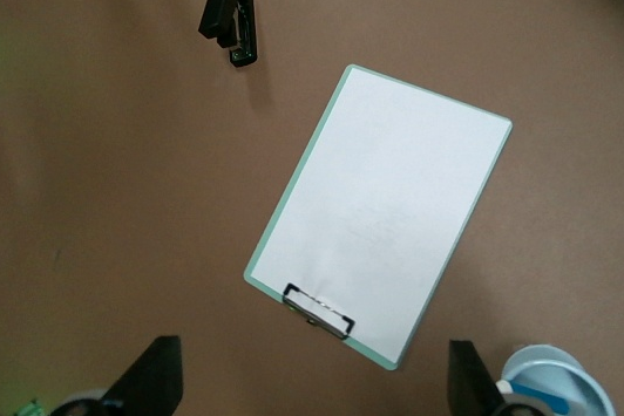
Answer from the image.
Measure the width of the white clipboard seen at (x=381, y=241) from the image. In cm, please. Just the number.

22.1

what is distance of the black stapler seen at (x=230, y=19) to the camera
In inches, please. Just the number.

23.5

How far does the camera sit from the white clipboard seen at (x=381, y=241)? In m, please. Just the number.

0.527

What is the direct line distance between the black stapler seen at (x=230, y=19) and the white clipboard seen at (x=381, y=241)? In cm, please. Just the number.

35.1

